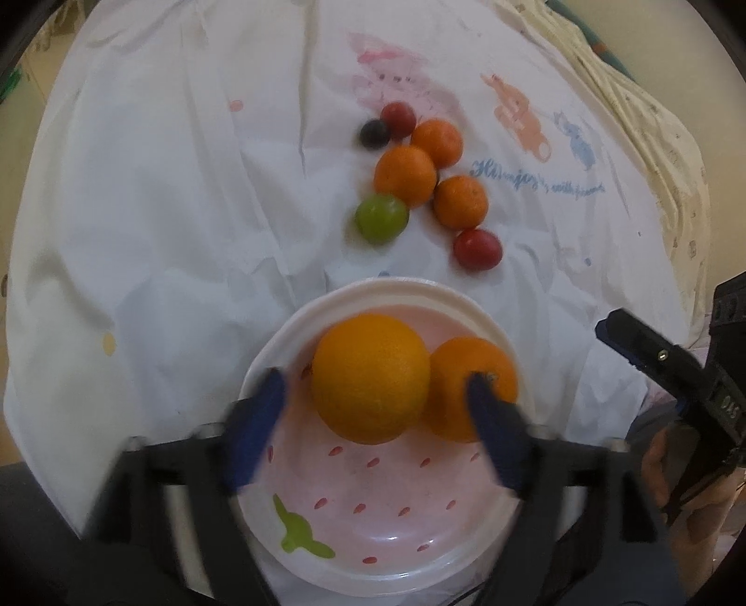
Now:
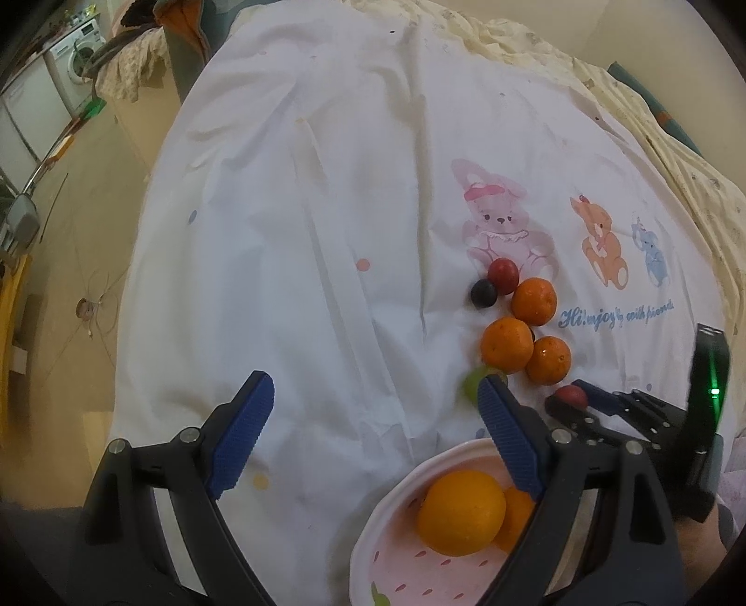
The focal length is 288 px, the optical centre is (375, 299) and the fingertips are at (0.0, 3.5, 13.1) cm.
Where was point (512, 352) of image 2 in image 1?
[409, 175]
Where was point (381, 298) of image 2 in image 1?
[255, 135]
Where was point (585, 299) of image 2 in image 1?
[500, 156]
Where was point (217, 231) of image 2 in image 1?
[97, 98]
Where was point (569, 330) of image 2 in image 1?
[482, 179]
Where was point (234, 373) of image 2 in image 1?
[92, 223]
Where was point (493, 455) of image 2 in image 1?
[407, 304]
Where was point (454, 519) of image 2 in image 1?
[352, 374]
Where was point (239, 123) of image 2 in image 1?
[134, 23]
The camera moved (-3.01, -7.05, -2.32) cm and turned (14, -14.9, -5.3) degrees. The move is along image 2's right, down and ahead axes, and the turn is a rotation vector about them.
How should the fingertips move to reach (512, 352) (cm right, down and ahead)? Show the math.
Match in image 1: (409, 175)
Lens distortion: too large to triangulate
Depth by eye ≈ 19.6 cm
Right of the camera ≈ 10.3 cm
Down from the camera ≈ 4.0 cm
From the fingertips = (right, down, depth) − fingertips = (10.3, 4.0, 19.6) − (0.0, 3.5, 13.1) = (10.3, 0.5, 6.5) cm
Would closing now pinch that exact spot? no
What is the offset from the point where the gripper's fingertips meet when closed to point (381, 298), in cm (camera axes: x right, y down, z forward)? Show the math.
Match in image 1: (255, 135)
Lens distortion: too large to triangulate
Depth by eye ≈ 21.1 cm
Right of the camera = (x − centre x) × depth ÷ focal length = (381 − 375) × 21.1 ÷ 288 = 0.4 cm
Down from the camera = (y − centre y) × depth ÷ focal length = (298 − 299) × 21.1 ÷ 288 = -0.1 cm
From the fingertips = (right, down, depth) − fingertips = (0.4, -0.1, 21.1) − (0.0, 3.5, 13.1) = (0.4, -3.6, 8.0) cm
Would closing now pinch that exact spot? no
